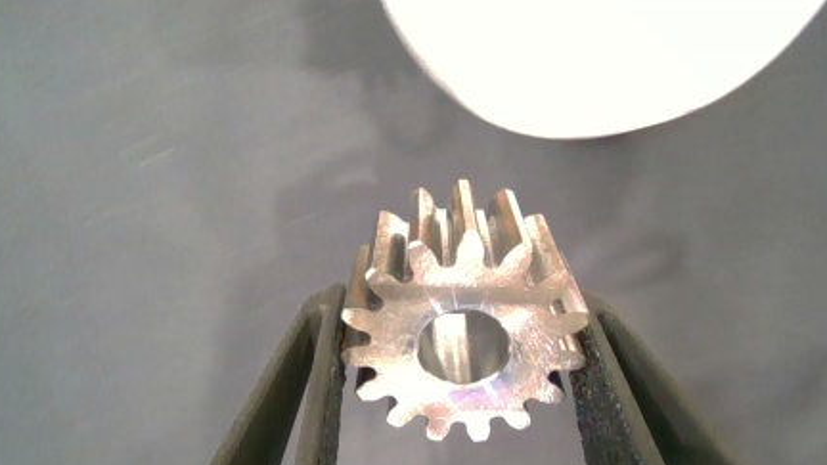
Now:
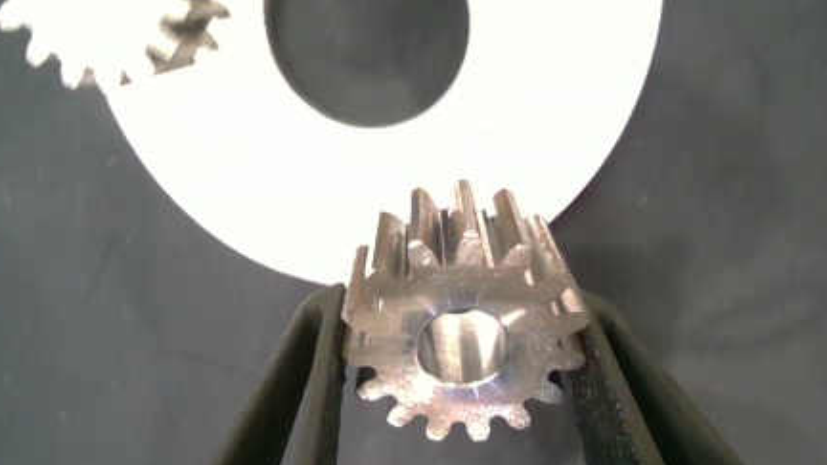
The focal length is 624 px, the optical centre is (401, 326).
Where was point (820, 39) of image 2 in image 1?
out of view
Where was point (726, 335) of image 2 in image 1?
out of view
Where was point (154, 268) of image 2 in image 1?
[357, 112]
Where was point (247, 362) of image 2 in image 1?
hidden
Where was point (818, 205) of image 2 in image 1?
out of view
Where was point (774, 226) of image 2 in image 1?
out of view
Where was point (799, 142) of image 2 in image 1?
out of view
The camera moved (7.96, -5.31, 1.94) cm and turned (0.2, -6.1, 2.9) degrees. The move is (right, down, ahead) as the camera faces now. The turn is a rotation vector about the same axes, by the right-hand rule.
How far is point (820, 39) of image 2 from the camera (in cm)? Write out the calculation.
In image 1: out of view, so can't triangulate
Estimated depth ≈ 15.4 cm
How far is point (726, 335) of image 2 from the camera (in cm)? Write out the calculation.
In image 1: out of view, so can't triangulate
Estimated depth ≈ 19.3 cm
